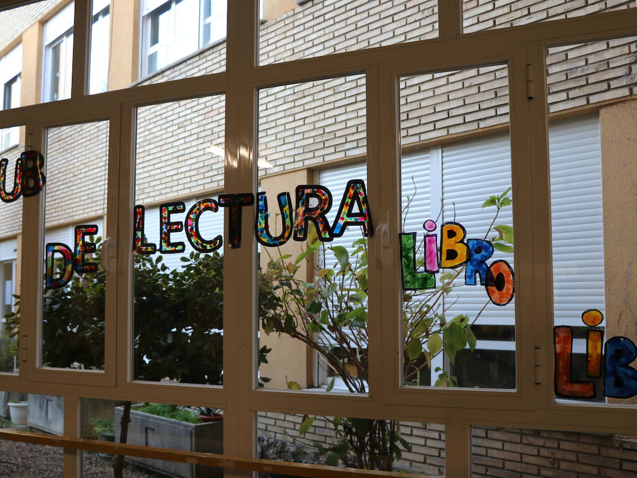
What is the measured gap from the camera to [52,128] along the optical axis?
353 centimetres

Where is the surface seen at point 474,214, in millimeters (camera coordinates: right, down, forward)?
(635, -99, 2514)

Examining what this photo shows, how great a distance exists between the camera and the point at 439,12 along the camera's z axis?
105 inches

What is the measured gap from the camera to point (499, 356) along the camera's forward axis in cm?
245

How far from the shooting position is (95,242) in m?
3.31

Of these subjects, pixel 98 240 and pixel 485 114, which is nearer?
pixel 485 114

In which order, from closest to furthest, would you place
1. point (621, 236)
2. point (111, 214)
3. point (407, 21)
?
point (621, 236)
point (407, 21)
point (111, 214)

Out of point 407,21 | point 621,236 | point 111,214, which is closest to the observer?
point 621,236

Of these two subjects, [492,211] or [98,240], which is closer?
[492,211]

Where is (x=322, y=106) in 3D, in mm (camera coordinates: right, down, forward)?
(21, -609, 2847)

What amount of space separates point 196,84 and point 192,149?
0.32 m

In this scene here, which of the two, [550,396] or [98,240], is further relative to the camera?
[98,240]

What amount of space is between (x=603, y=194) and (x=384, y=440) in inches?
52.2

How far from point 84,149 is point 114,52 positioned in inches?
22.1

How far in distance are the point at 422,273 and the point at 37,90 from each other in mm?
2535

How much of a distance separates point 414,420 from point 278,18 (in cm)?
196

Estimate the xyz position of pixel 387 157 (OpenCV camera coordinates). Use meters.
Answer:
(0.29, -0.35, 2.65)

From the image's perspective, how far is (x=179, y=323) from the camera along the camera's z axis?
3112 millimetres

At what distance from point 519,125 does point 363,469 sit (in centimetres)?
156

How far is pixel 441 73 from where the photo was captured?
2.63 meters

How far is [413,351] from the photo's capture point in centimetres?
259

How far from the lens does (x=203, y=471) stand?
295cm

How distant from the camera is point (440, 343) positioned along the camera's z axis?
8.37ft
